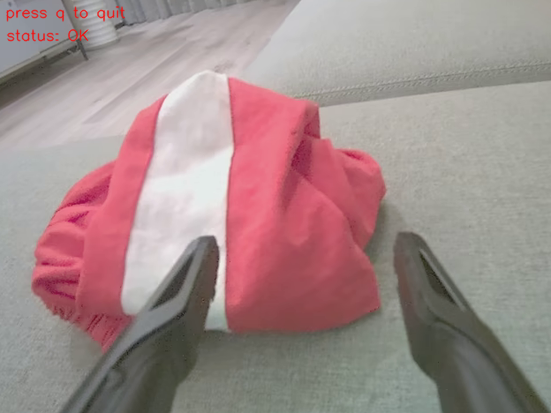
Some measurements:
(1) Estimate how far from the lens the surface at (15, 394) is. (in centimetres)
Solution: 20.3 cm
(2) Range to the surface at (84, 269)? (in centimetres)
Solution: 16.9 cm
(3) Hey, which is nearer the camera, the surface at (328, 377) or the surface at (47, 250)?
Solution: The surface at (328, 377)
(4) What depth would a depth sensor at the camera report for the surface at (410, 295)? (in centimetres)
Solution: 8.9 cm
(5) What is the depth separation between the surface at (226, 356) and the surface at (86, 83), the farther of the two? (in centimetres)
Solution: 223.1 cm
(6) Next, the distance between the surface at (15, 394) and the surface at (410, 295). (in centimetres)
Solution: 19.8 cm
